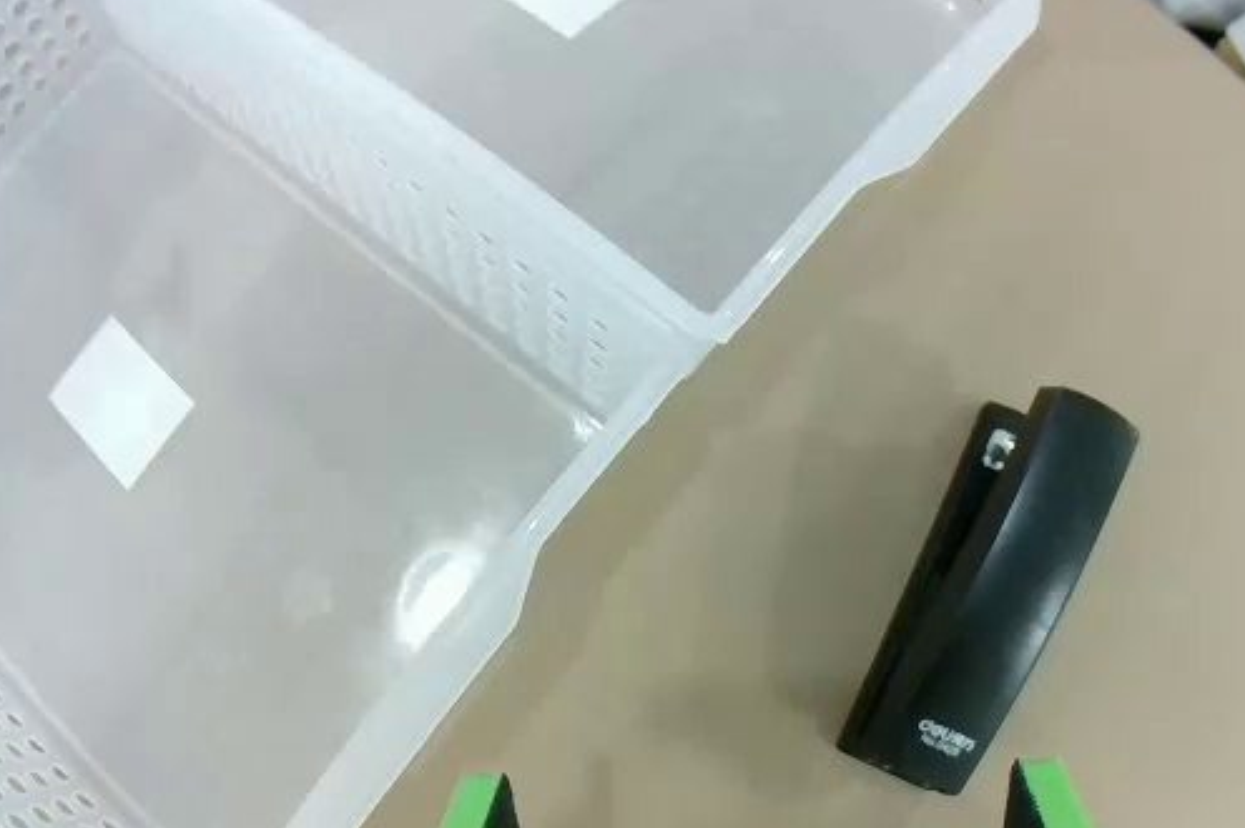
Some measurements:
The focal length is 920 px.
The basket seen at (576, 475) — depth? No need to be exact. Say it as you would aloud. nineteen centimetres
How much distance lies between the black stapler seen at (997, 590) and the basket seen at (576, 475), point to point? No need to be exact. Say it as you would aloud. eleven centimetres
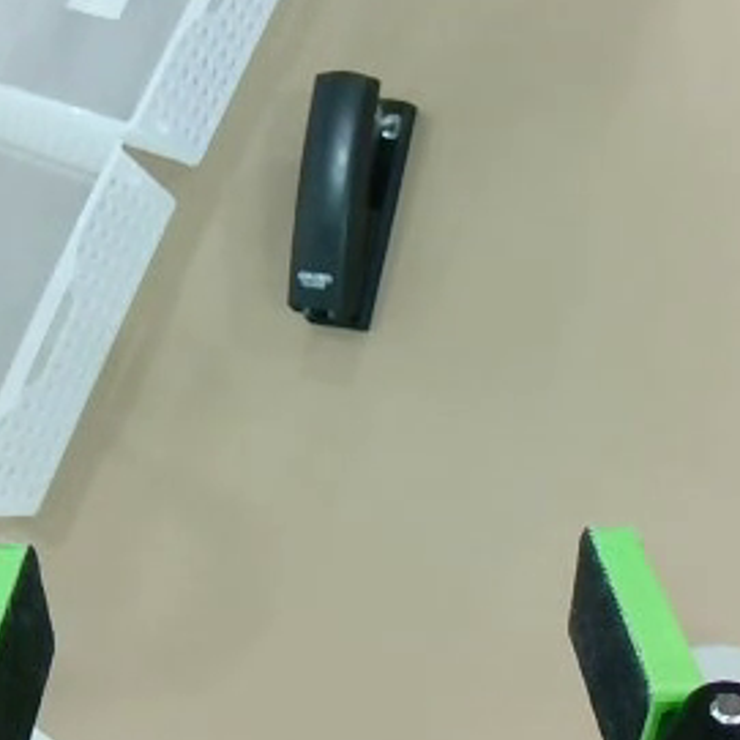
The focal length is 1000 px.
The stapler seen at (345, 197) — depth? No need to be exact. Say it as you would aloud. forty-five centimetres
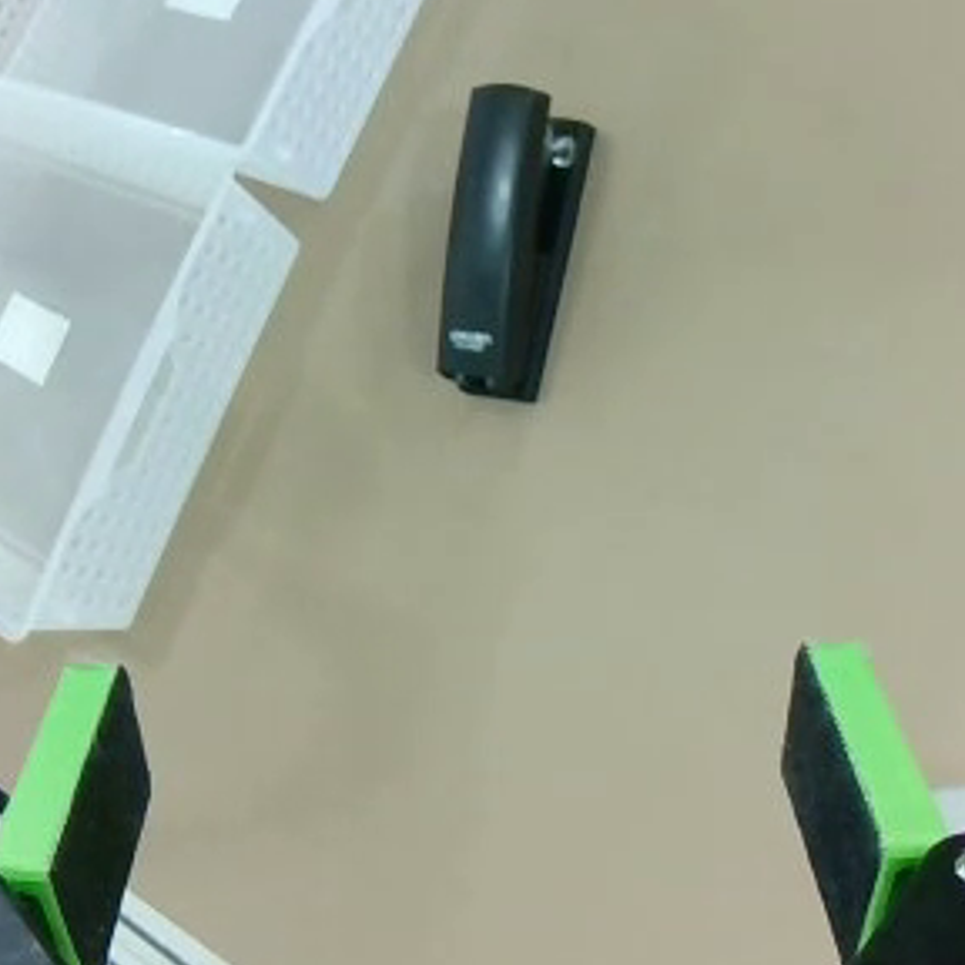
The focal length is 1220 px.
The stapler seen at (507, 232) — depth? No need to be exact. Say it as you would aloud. forty-five centimetres
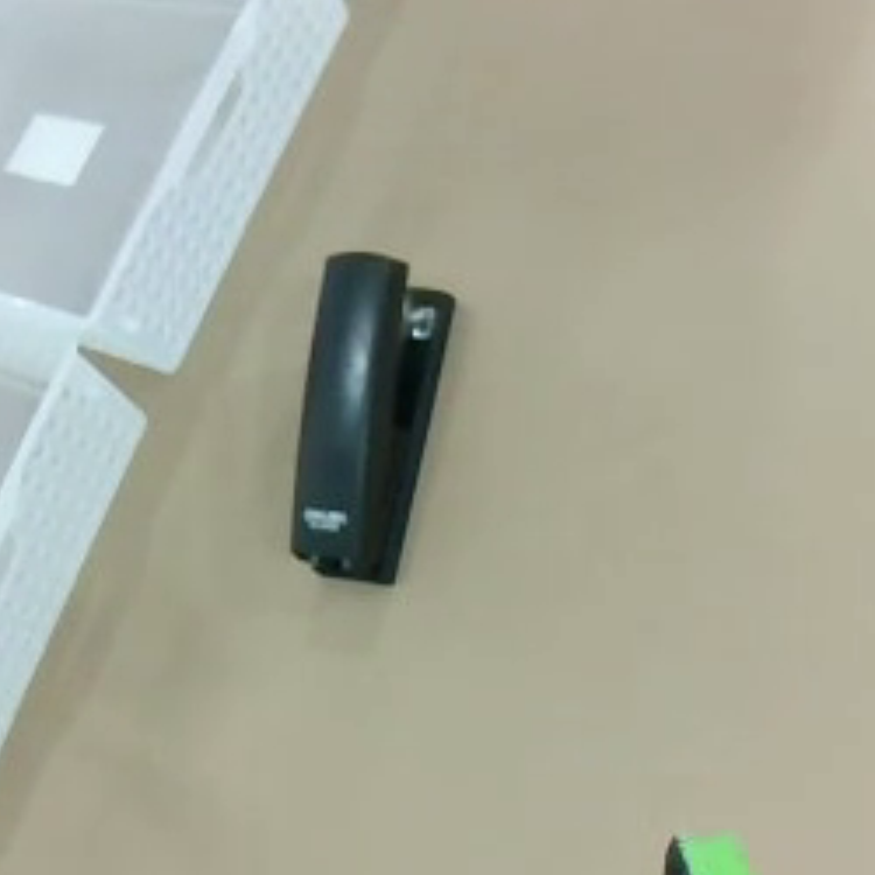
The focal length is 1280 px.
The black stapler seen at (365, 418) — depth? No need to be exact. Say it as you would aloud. forty-five centimetres
